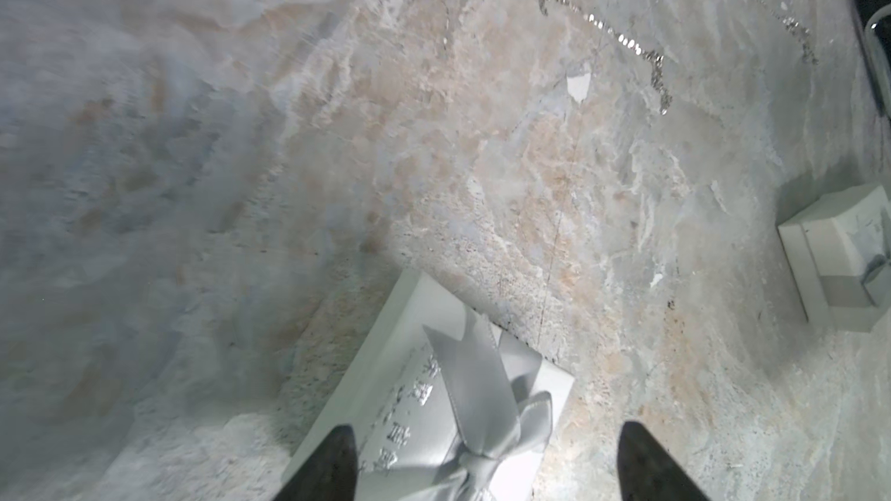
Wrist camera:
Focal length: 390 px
<question>How far is the grey bow at [479, 463] from where the fingertips are (meters)? Tell me briefly.</question>
<answer>Around 0.040 m to the grey bow at [479, 463].</answer>
